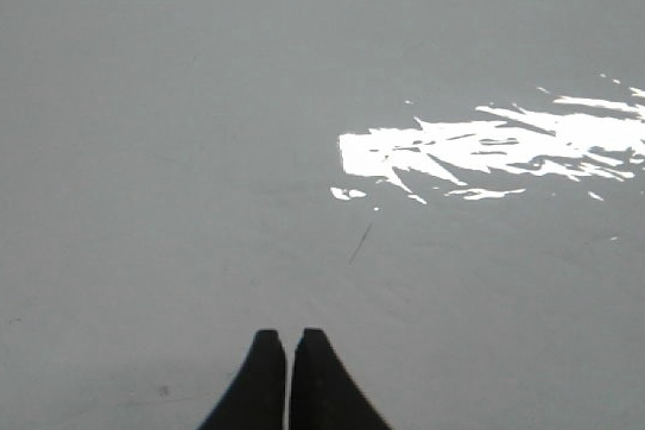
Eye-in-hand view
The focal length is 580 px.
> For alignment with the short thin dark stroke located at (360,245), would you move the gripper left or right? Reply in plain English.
Should be right.
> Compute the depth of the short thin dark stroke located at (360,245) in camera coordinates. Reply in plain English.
Estimated at 0.216 m.
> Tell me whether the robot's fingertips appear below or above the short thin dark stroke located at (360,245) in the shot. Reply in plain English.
The robot's fingertips appear below the short thin dark stroke located at (360,245) in the shot.
